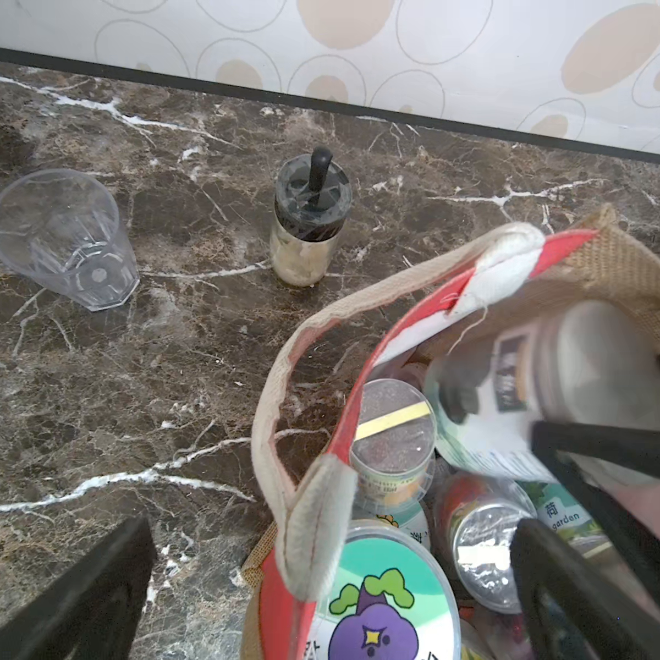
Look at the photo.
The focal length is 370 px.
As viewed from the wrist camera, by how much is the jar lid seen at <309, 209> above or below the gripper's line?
3.6 centimeters up.
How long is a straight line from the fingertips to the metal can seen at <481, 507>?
About 17.7 centimeters.
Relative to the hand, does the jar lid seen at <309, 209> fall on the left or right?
Left.
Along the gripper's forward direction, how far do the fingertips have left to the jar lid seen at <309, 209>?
About 23.4 centimeters.
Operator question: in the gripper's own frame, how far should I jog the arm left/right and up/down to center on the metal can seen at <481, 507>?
9.5 centimeters right and 11.2 centimeters down.
